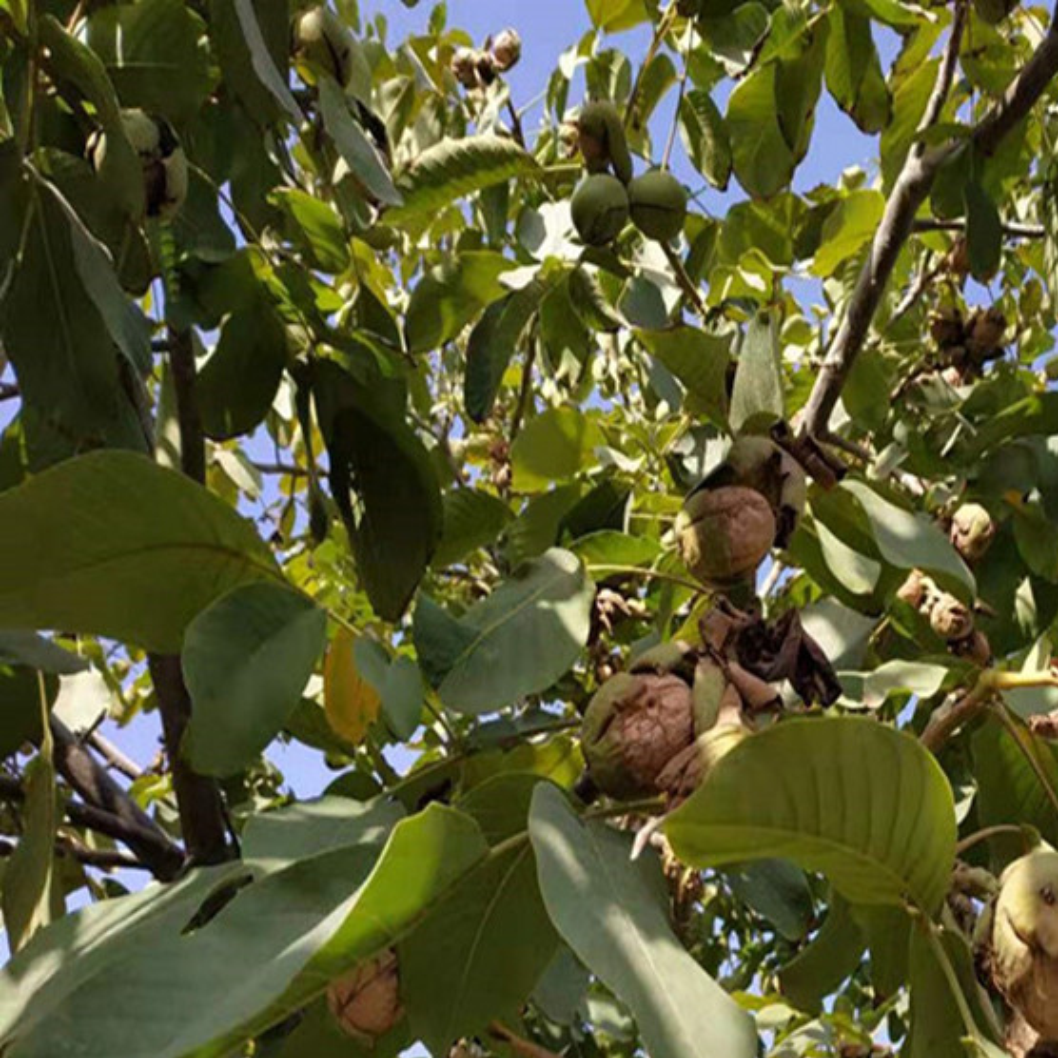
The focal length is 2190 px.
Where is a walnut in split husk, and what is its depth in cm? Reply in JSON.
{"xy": [1057, 956], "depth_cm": 57.7}
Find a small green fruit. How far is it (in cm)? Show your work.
Pixel: (153, 160)
Endpoints: (124, 111), (179, 208)
Size in pixels = √((179 − 124)² + (208 − 111)²) = 112 px
Real size ≈ 4.6 cm
Depth = focal length × real size / size in pixels = 2190 × 4.6 / 112 = 89.9 cm
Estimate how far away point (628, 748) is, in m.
0.63
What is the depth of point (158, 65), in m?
0.91
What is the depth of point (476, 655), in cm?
68.6
